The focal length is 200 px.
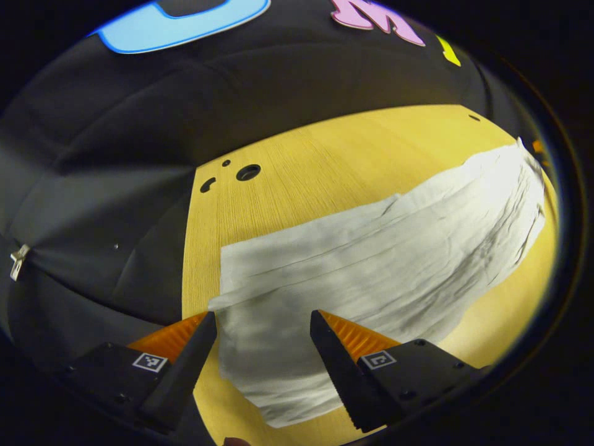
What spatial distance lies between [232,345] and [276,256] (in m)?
0.13

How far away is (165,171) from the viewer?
0.38m

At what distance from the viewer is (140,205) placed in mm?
339

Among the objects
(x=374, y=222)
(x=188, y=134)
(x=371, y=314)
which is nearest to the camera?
(x=371, y=314)

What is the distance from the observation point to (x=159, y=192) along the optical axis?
375 mm

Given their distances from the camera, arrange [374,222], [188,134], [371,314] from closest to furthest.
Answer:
1. [371,314]
2. [374,222]
3. [188,134]

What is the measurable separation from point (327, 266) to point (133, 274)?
16.31 inches

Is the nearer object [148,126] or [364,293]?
[364,293]

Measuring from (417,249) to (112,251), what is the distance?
21.27 inches

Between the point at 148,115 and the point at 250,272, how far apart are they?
1.170 feet

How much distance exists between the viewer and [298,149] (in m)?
0.38

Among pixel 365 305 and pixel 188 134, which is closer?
pixel 365 305

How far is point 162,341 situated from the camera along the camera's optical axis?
0.254ft

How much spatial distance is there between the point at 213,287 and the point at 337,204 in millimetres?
206

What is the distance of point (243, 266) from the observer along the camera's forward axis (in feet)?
0.76

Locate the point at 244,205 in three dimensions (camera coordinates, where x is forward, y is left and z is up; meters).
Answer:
(0.307, 0.083, 0.032)

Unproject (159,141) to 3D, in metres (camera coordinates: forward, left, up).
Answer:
(0.304, 0.273, 0.197)

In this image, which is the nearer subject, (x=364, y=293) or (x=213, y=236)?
(x=364, y=293)

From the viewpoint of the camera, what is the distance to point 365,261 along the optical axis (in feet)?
0.66

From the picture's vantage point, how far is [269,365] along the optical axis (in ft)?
0.48

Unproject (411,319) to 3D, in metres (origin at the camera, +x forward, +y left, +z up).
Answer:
(0.151, -0.119, -0.104)

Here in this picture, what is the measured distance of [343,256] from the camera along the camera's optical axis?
209 millimetres

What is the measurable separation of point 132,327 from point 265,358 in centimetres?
37.8
